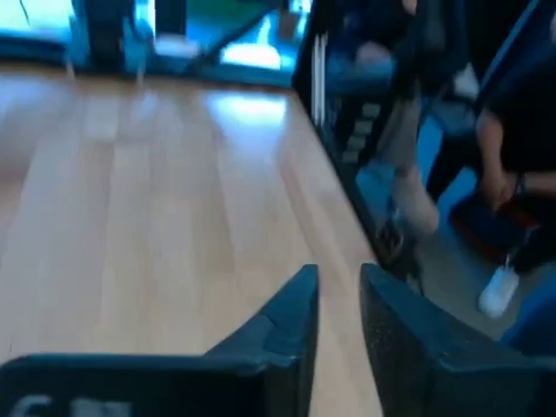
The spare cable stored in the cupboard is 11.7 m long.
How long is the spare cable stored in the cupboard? 11.7 m
I'm wondering how far point (122, 118) is from the person at (555, 138). Point (122, 118) lies at a distance from the person at (555, 138) of about 129 cm.
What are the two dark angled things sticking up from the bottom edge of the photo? The gripper's fingers
Which is nearer in depth, point (445, 323) or point (411, 151)? Of point (411, 151) and point (445, 323), the one nearer the lens is point (445, 323).
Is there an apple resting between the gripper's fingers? No, there isn't.
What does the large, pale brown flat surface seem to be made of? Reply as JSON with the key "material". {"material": "wood"}
What is the true 3D distance from point (284, 163) to point (58, 82)? The 3D distance between point (284, 163) and point (58, 82) comes to 39 cm.
